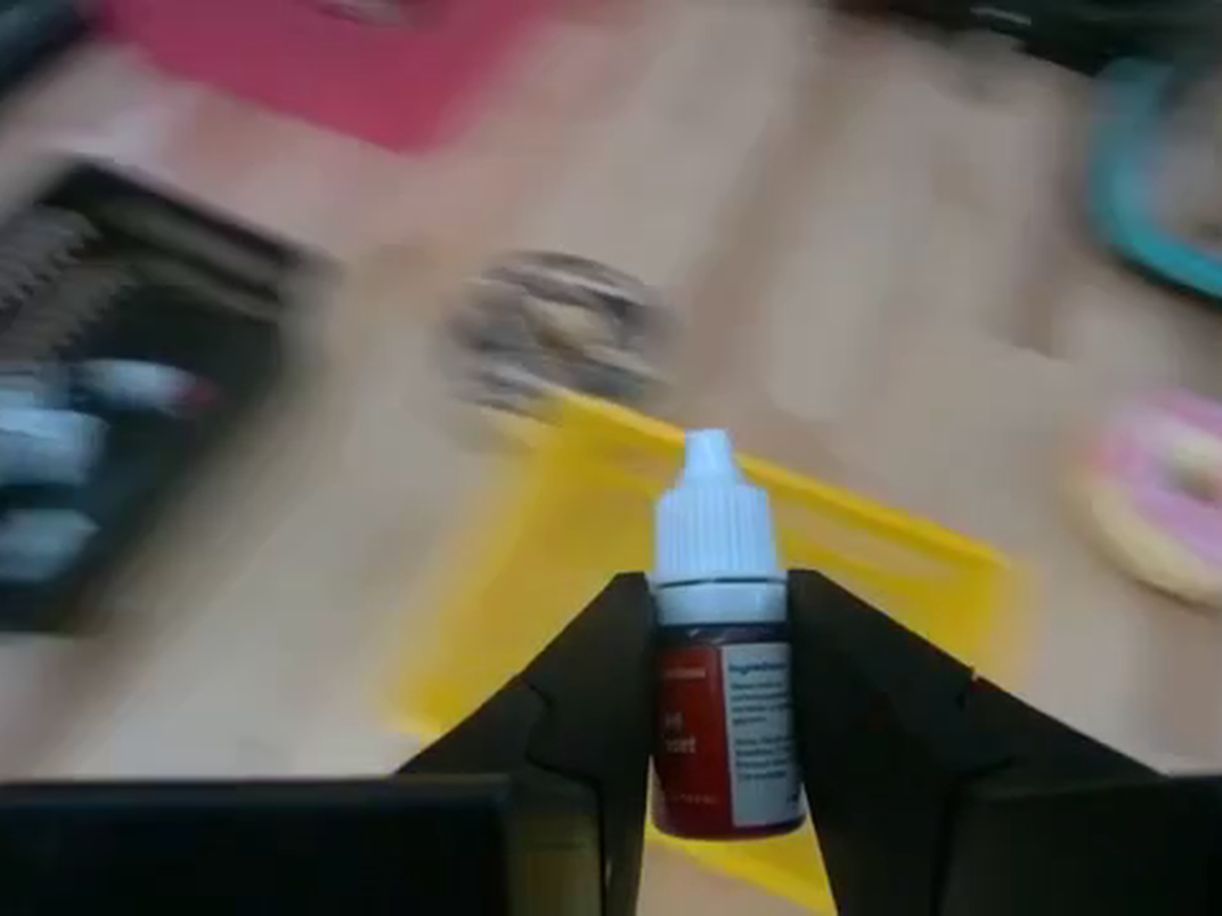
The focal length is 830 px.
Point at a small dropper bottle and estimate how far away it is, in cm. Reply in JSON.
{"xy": [724, 667], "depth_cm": 9.1}
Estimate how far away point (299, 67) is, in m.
0.363
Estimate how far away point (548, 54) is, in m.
0.435
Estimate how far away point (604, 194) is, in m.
0.388
